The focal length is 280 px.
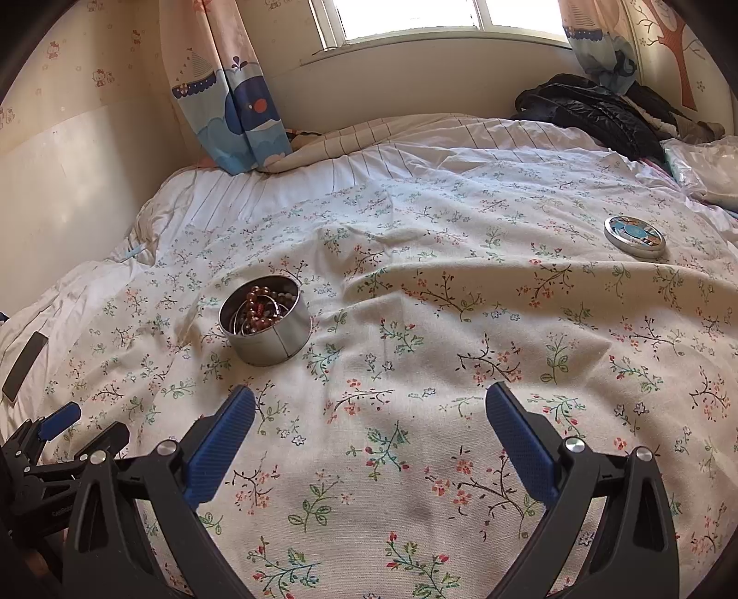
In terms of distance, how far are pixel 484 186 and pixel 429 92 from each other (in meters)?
0.761

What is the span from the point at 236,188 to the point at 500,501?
0.983 metres

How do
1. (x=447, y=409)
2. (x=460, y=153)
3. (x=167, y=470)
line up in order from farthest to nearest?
(x=460, y=153), (x=447, y=409), (x=167, y=470)

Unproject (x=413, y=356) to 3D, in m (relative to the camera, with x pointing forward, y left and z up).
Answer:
(0.240, -0.036, -0.040)

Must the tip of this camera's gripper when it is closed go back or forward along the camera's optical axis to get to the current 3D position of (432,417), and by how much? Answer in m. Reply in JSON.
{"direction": "forward", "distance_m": 0.048}

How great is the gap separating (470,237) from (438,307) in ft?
0.407

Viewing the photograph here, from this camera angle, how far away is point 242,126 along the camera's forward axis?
79.6 cm

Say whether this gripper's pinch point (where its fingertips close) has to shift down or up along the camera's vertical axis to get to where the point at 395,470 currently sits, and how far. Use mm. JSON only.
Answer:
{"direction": "down", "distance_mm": 64}

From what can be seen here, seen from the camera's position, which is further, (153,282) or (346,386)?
(153,282)

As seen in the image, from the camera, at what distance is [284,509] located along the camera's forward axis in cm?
14.4

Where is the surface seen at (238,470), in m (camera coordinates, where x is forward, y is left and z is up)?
(0.183, 0.106, -0.130)

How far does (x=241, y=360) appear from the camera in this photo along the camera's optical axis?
0.962 feet

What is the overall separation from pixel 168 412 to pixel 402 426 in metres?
0.233

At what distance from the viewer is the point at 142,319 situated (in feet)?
1.318

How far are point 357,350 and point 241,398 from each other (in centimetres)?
16.9

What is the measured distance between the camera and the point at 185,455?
60 mm

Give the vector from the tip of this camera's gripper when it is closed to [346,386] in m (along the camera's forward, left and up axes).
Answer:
(0.105, 0.021, -0.029)

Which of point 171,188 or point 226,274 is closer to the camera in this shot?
point 226,274

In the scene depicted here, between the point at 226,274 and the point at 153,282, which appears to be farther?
the point at 153,282

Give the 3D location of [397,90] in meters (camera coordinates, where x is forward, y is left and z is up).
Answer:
(0.850, -0.104, 0.842)

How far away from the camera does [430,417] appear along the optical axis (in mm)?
179

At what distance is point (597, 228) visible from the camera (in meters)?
0.293

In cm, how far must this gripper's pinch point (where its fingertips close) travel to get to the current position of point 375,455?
7.2

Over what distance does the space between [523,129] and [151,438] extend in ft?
3.231

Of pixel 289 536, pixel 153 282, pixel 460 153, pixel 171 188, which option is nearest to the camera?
pixel 289 536

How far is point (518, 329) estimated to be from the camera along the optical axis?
0.221 metres

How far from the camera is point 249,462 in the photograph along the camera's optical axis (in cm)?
18.8
